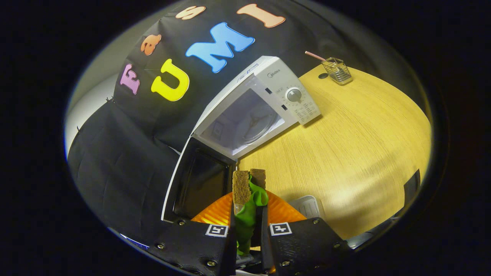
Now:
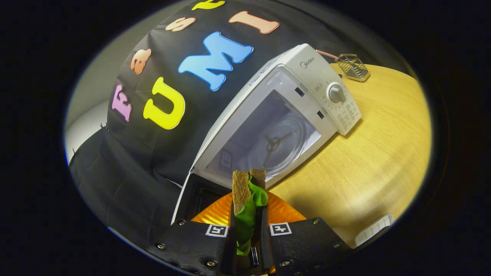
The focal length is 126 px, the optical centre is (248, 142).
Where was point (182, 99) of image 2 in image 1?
[187, 77]
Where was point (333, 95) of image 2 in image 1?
[290, 96]
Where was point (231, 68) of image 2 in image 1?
[232, 55]
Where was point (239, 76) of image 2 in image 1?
[238, 62]
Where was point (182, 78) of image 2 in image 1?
[188, 61]
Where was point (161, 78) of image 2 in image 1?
[169, 59]
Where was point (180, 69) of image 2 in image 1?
[187, 53]
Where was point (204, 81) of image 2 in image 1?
[207, 64]
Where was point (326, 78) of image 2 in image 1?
[287, 84]
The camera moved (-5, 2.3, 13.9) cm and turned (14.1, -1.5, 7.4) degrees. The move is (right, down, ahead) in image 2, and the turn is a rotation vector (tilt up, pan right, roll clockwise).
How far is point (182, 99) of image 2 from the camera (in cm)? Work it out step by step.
Match in image 1: (187, 77)
Lens distortion: too large to triangulate
Depth ~ 59.1 cm
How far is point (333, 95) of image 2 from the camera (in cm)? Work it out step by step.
Match in image 1: (290, 96)
Lens distortion: too large to triangulate
Depth ~ 17.9 cm
